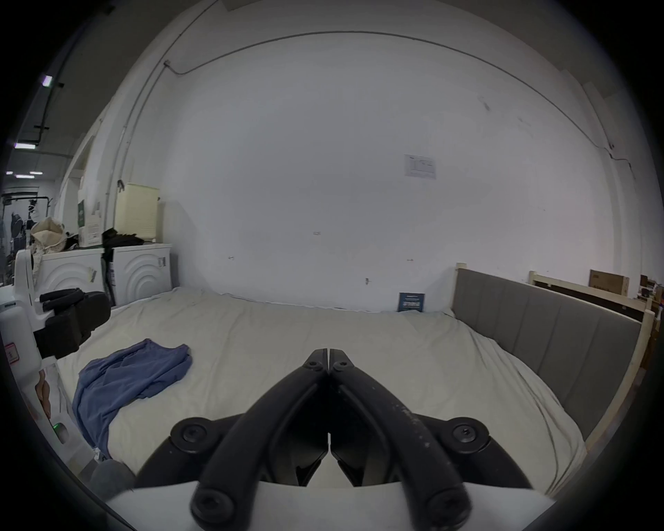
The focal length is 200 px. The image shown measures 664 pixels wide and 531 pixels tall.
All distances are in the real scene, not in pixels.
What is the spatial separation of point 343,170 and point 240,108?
3.640ft

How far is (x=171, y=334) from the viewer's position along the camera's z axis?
58.4 cm

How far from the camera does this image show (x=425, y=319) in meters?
1.001

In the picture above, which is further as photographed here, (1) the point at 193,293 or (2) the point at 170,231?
(2) the point at 170,231

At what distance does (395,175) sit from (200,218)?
149.9cm

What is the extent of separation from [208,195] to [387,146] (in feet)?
4.531

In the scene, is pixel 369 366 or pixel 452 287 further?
pixel 452 287

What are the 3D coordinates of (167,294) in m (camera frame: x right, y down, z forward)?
(-1.124, 0.191, 1.021)

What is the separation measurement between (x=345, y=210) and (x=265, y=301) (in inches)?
32.47

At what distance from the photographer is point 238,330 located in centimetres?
74.2

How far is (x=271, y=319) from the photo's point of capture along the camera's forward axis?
917mm

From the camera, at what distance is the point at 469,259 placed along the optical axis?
1.140 m

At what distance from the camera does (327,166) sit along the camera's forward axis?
118.6cm

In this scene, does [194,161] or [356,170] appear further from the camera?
[194,161]

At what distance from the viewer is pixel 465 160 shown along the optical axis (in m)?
1.073

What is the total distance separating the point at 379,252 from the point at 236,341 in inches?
36.99

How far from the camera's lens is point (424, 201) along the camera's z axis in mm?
1144

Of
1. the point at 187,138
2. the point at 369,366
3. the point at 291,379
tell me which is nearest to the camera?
the point at 291,379

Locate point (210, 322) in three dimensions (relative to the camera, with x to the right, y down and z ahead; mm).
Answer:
(-558, 260, 766)

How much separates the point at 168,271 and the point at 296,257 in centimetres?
112.0

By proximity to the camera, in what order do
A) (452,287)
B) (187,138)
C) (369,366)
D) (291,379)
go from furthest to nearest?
(187,138), (452,287), (369,366), (291,379)

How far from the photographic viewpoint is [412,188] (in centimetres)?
114.5

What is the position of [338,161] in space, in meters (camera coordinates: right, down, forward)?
(0.038, -0.690, 1.177)
